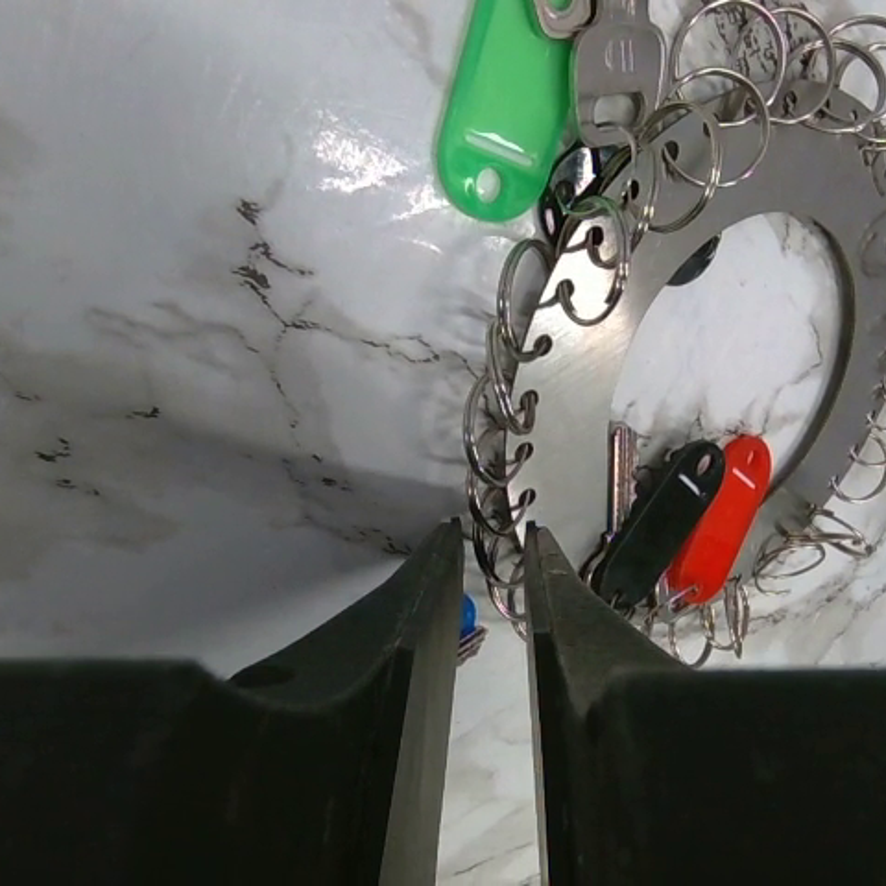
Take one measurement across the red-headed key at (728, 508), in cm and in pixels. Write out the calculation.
Actual size ≈ 5.0 cm
Edge pixels: (685, 602), (761, 438)
Size in the image = √((761 − 685)² + (602 − 438)²) = 181 px
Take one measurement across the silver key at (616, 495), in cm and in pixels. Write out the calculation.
Actual size ≈ 3.3 cm
Edge pixels: (603, 560), (630, 428)
Size in the image = √((630 − 603)² + (560 − 428)²) = 135 px
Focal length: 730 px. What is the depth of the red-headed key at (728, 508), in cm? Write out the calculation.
Depth = focal length × actual size ÷ size in the image = 730 × 5.0 ÷ 181 = 20.2 cm
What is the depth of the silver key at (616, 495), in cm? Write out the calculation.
Depth = focal length × actual size ÷ size in the image = 730 × 3.3 ÷ 135 = 17.8 cm
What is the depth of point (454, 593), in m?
0.13
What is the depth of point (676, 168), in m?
0.14
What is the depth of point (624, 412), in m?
0.17
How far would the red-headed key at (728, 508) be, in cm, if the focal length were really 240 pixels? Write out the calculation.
Depth = focal length × actual size ÷ size in the image = 240 × 5.0 ÷ 181 = 6.6 cm
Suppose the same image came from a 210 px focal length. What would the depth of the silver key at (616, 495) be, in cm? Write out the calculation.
Depth = focal length × actual size ÷ size in the image = 210 × 3.3 ÷ 135 = 5.1 cm
